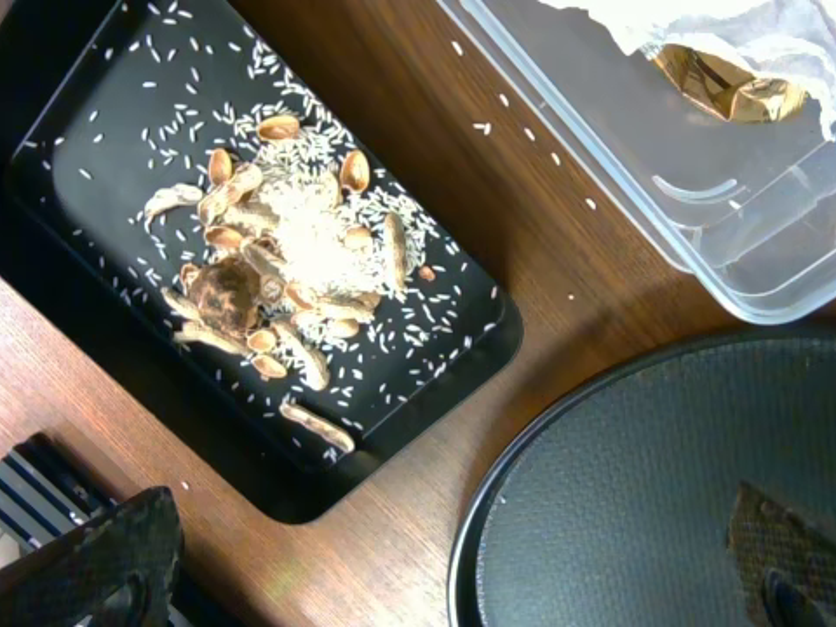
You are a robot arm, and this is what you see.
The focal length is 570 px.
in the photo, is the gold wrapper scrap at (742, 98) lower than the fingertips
No
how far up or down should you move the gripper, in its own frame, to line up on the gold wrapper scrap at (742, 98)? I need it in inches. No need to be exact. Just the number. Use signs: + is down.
-2
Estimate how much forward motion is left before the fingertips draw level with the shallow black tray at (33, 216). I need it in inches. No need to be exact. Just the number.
9
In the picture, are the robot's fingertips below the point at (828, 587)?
No
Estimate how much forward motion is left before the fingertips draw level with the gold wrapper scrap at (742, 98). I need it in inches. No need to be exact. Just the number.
7
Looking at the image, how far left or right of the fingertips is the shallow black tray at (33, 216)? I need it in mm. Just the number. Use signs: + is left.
244
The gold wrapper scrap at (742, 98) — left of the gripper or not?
No
